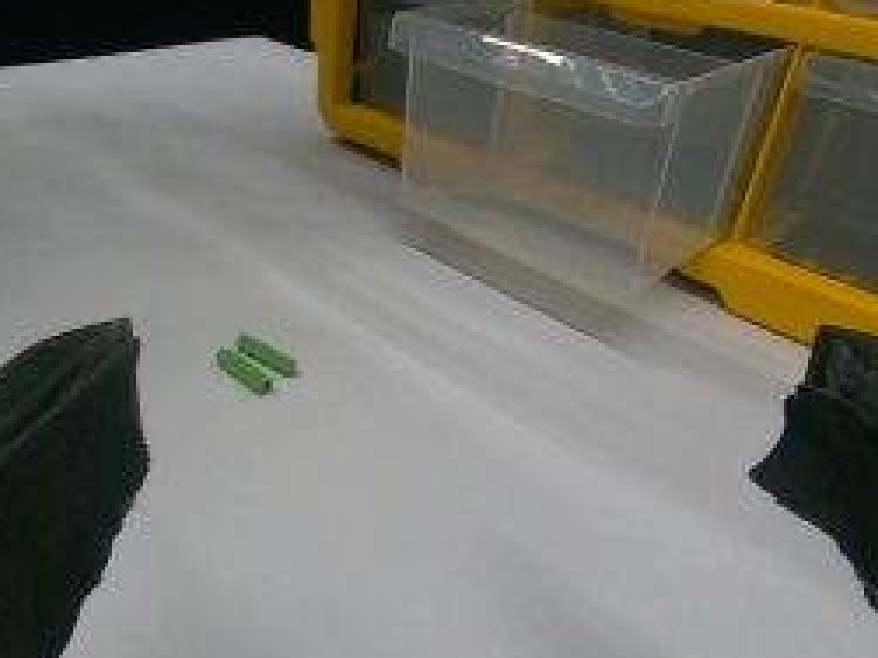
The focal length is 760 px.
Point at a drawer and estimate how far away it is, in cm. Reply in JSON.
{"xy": [557, 124], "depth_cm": 26.4}
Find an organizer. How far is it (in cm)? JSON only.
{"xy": [872, 19], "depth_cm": 26.2}
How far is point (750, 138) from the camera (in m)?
0.289
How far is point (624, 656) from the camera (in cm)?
17.8
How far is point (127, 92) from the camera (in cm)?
53.1
